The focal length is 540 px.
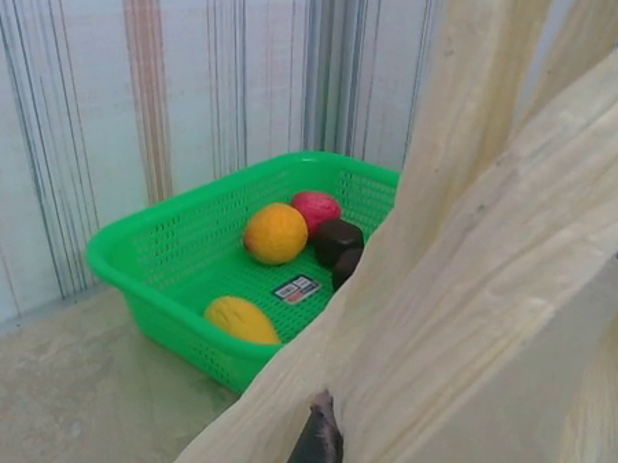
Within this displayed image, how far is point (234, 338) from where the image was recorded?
40.0 centimetres

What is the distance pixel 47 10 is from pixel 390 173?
1.338 feet

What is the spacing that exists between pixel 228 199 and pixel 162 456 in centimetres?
30.5

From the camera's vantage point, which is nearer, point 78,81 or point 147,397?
point 147,397

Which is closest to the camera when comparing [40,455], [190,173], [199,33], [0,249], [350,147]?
[40,455]

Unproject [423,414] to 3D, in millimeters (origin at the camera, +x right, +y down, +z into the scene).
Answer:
(17, 27, 77)

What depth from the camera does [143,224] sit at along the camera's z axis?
1.811ft

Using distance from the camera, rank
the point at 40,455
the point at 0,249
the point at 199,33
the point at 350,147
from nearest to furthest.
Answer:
the point at 40,455, the point at 0,249, the point at 199,33, the point at 350,147

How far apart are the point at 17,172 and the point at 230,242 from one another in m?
0.23

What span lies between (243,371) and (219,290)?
18.9 cm

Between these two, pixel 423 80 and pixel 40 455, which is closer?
pixel 40 455

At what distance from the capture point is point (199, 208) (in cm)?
60.5

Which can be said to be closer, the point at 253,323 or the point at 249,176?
the point at 253,323

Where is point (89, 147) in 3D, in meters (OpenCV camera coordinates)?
(-0.233, -0.089, 0.582)

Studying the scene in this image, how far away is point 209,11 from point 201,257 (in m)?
0.29

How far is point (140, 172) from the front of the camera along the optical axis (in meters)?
0.64

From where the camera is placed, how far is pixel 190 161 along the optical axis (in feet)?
2.26

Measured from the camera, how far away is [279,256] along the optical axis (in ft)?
2.05

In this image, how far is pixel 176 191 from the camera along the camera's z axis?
690 mm

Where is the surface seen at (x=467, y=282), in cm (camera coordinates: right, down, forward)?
(2.4, 0.8, 7.8)

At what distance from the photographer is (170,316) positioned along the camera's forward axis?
1.406ft

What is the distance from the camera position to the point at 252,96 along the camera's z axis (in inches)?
28.68

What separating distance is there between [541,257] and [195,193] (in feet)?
1.82
